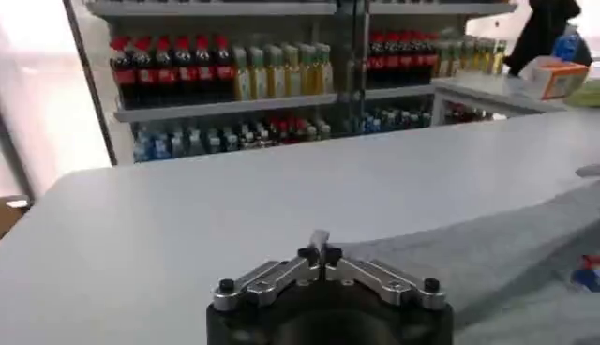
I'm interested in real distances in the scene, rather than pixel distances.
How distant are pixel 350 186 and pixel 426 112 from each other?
4.439ft

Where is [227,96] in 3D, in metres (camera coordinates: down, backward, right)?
(-0.329, -1.265, -0.301)

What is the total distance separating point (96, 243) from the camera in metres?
0.333

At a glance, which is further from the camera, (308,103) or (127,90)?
(308,103)

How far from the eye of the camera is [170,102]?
119.3cm

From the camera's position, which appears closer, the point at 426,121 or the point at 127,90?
the point at 127,90

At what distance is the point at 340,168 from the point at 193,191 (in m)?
0.227

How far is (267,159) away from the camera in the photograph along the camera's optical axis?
0.534 m

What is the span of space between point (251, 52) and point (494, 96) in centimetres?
91.1

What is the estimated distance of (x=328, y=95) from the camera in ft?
4.459

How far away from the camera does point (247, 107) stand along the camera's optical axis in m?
1.262

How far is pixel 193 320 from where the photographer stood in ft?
0.796

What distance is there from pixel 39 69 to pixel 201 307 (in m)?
1.871

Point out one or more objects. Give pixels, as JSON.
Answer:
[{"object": "shirt", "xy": [525, 244]}]

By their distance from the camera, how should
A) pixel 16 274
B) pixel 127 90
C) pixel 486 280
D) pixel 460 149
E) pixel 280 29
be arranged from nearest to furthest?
pixel 486 280, pixel 16 274, pixel 460 149, pixel 127 90, pixel 280 29

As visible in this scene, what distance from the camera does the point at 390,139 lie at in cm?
61.9

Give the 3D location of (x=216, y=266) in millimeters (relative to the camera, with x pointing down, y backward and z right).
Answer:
(87, -299, -82)

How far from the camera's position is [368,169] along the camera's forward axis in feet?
1.623
